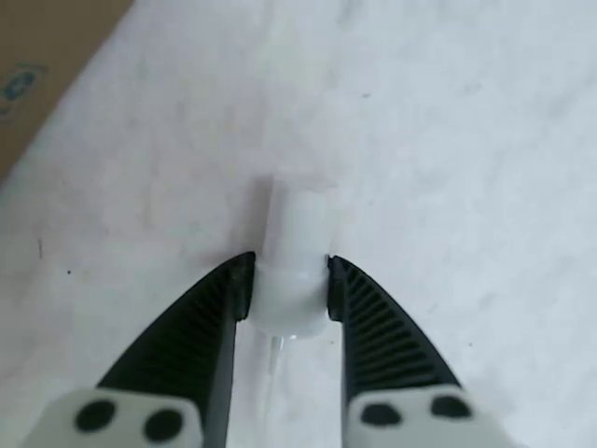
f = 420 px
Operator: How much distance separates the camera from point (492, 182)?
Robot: It's roughly 137 mm from the lens.
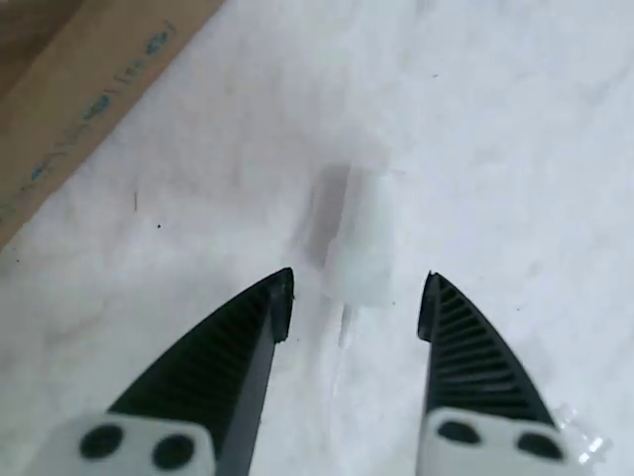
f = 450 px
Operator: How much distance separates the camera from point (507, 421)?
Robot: It's roughly 79 mm from the lens.
